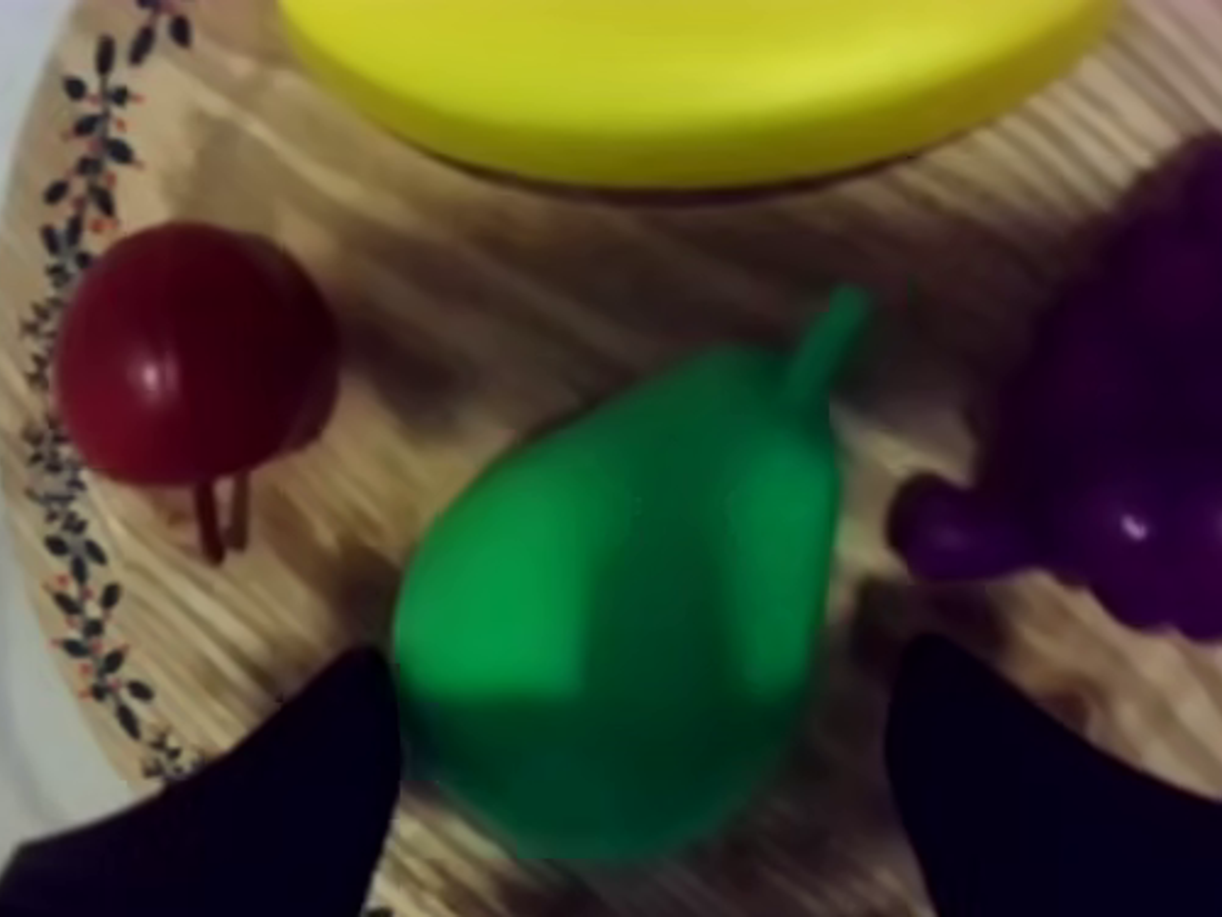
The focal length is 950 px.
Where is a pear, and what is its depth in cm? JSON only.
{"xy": [620, 610], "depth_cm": 12.1}
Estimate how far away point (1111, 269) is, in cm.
12.2
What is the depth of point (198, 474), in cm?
15.3
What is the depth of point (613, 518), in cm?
12.5
